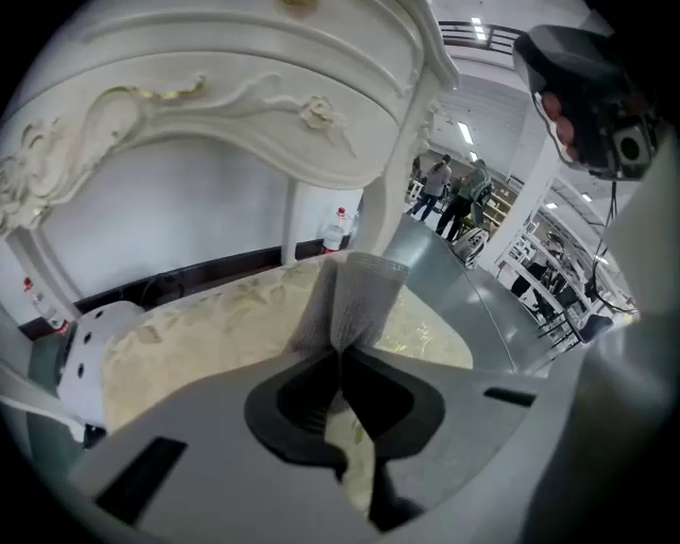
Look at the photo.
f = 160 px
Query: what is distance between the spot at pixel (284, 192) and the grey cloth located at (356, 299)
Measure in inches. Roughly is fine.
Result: approx. 23 inches
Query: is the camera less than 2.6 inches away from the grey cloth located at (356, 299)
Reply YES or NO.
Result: NO
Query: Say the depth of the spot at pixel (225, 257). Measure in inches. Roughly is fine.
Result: approx. 21 inches
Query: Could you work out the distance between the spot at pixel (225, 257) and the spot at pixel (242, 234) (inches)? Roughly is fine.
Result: approx. 5 inches
